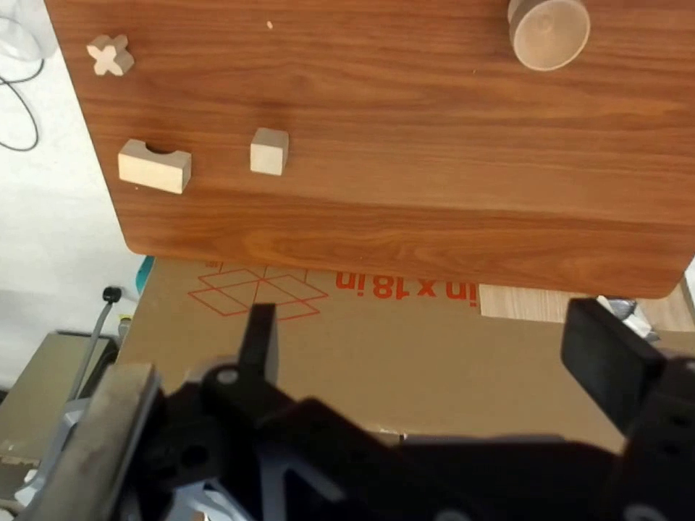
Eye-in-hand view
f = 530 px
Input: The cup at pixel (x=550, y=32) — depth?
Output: 352 mm
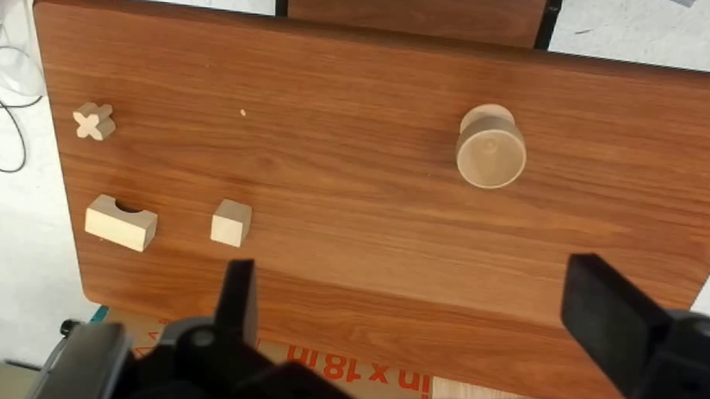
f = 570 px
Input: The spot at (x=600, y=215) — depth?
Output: 484 mm
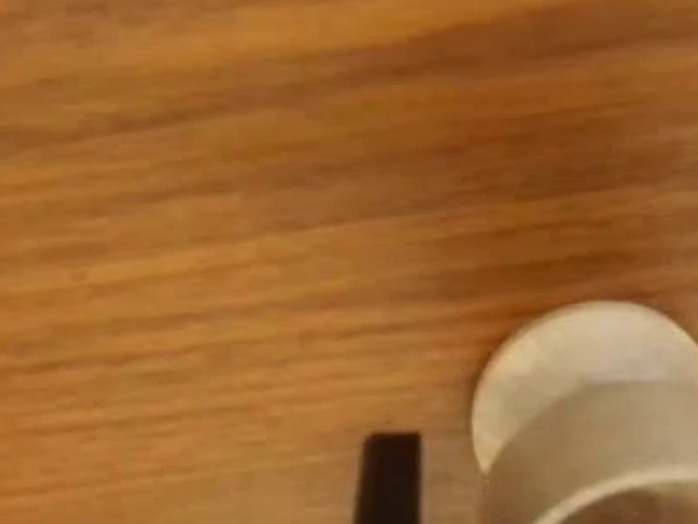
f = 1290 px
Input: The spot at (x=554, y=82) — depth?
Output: 196 mm
